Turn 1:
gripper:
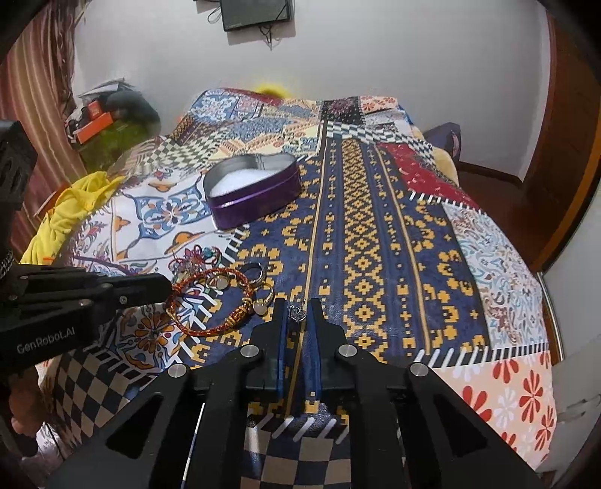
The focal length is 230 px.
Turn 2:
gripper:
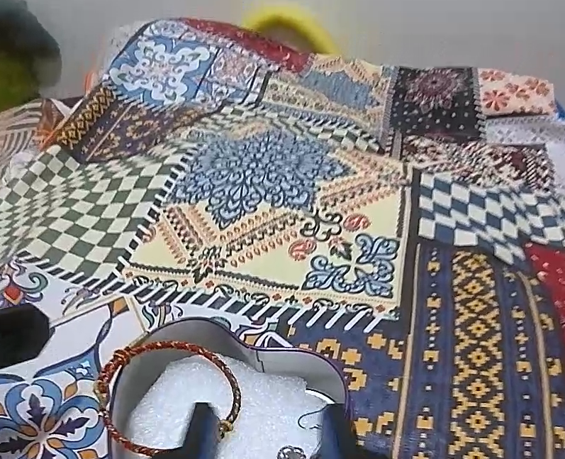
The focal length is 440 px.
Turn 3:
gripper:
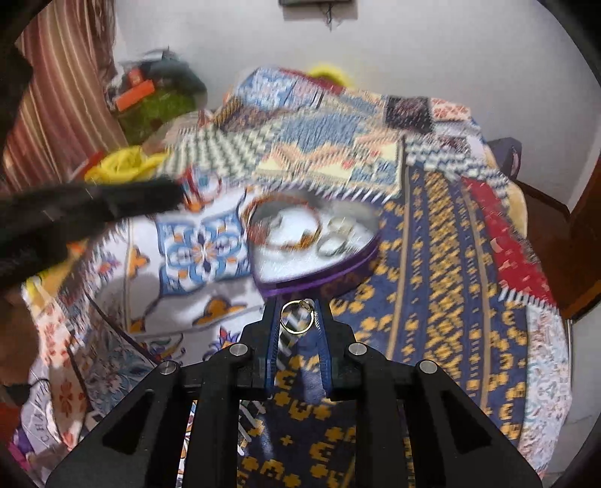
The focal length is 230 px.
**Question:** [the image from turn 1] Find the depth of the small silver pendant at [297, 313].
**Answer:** 13 centimeters

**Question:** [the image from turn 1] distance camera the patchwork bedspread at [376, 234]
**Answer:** 17 centimeters

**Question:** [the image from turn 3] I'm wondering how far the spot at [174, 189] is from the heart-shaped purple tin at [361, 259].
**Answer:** 12 centimeters

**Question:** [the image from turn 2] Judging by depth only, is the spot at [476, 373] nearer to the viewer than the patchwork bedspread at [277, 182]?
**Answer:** yes

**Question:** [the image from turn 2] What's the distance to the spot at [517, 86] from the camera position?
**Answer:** 59 centimeters

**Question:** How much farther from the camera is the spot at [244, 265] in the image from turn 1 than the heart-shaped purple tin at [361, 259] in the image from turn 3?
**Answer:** 3 centimeters

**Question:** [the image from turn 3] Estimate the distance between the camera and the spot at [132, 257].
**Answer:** 17 centimeters

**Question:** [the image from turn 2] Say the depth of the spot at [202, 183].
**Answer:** 32 centimeters

